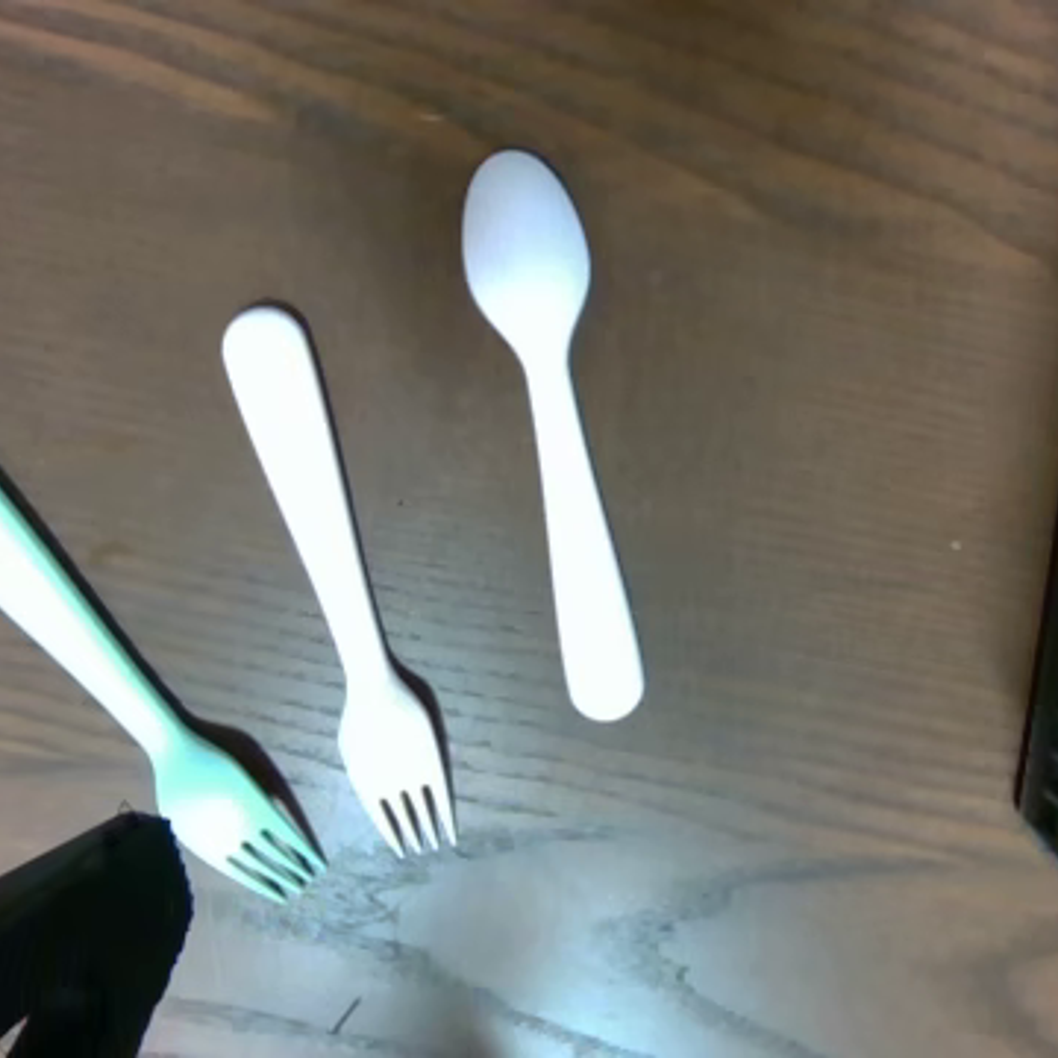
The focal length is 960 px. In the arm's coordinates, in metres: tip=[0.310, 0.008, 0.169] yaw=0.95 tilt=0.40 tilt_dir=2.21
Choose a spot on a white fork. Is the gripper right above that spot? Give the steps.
White fork: at (389, 739)
Spot straight below the gripper: (531, 596)
Offset right in the picture ≈ -0.040 m
Offset up in the picture ≈ -0.040 m
Picture right, in the arm's axes = (cos(yaw), sin(yaw)) = (cos(0.95), sin(0.95)) = (0.582, 0.813)
Picture up, in the arm's axes = (-sin(yaw), cos(yaw)) = (-0.813, 0.582)
Move = offset right · picture right + offset up · picture up = -0.040 · (0.582, 0.813) + (-0.040) · (-0.813, 0.582) = (0.009, -0.056) m
Target = tip + move = (0.310, 0.008) + (0.009, -0.056) = (0.319, -0.048) m
Distance to move = √(0.009² + (-0.056)²) = 0.057 m
Lined up (within 0.02 m)? 0.057 ≥ 0.02, so no
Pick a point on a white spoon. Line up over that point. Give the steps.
White spoon: at (527, 248)
Spot straight below the gripper: (531, 596)
Offset right in the picture ≈ -0.003 m
Offset up in the picture ≈ 0.096 m
Picture right, in the arm's axes = (cos(yaw), sin(yaw)) = (cos(0.95), sin(0.95)) = (0.582, 0.813)
Picture up, in the arm's axes = (-sin(yaw), cos(yaw)) = (-0.813, 0.582)
Move = offset right · picture right + offset up · picture up = -0.003 · (0.582, 0.813) + 0.096 · (-0.813, 0.582) = (-0.080, 0.053) m
Target = tip + move = (0.310, 0.008) + (-0.080, 0.053) = (0.230, 0.061) m
Distance to move = √((-0.080)² + 0.053²) = 0.096 m
Lined up before the move (within 0.02 m)? 0.096 ≥ 0.02, so no
